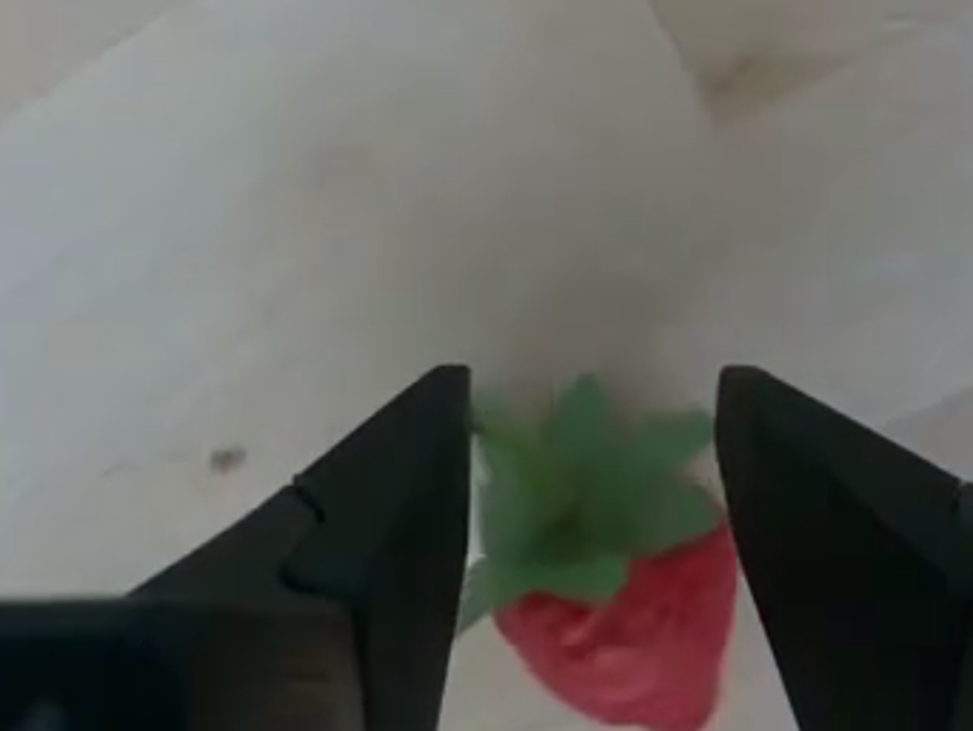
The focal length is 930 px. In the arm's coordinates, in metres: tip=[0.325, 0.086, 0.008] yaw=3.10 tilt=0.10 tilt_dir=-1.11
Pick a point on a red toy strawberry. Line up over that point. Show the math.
Red toy strawberry: pixel (614, 606)
Going straight down, the gripper lands at: (596, 364)
Error right in the image ≈ 0.002 m
Error up in the image ≈ -0.029 m
Image right, in the arm's axes = (cos(yaw), sin(yaw)) = (cos(3.10), sin(3.10)) = (-0.999, 0.042)
Image up, in the arm's axes = (-sin(yaw), cos(yaw)) = (-0.042, -0.999)
Move = error right * image right + error up * image up = 0.002 * (-0.999, 0.042) + (-0.029) * (-0.042, -0.999) = (-0.001, 0.029) m
Goal = tip + move = (0.325, 0.086) + (-0.001, 0.029) = (0.324, 0.115) m
Length of the move = sqrt((-0.001)^2 + 0.029^2) = 0.029 m
Lined up before the move (within 0.02 m)? 0.029 >= 0.02, so no
